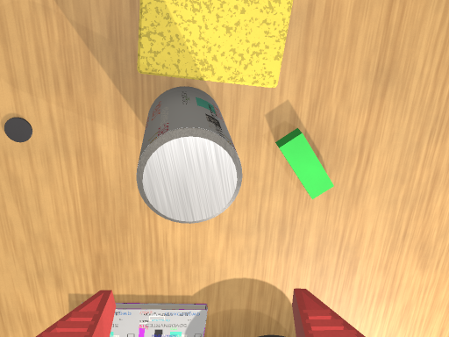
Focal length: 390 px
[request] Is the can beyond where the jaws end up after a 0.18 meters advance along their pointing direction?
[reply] No.
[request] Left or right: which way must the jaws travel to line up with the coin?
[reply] Left.
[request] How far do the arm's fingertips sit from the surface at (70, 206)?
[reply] 0.273 meters.
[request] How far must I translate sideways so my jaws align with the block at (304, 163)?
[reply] Right 0.081 meters.
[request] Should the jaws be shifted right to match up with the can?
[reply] No.
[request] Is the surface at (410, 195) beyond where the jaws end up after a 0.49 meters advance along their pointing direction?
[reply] No.
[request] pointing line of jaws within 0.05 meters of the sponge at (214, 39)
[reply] Yes.
